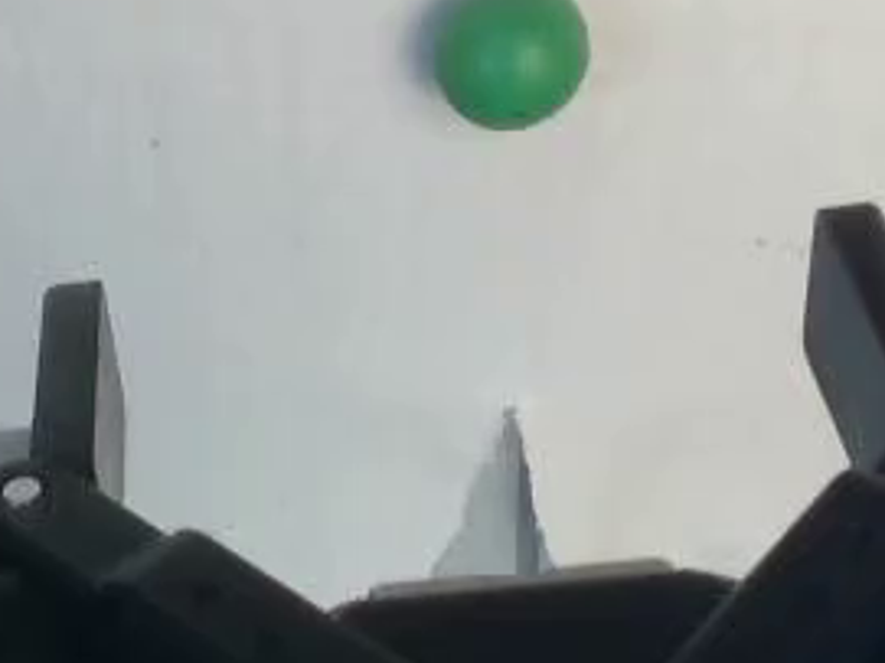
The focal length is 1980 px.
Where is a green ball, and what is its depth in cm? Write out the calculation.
Pixel: (514, 40)
Endpoints: (435, 52), (589, 52)
Apparent size = 589 − 435 = 154 px
Real size ≈ 4.3 cm
Distance from the camera = focal length × real size / apparent size = 1980 × 4.3 / 154 = 55.3 cm
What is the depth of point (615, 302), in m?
0.666
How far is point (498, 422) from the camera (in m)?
0.705
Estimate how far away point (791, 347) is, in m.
0.679
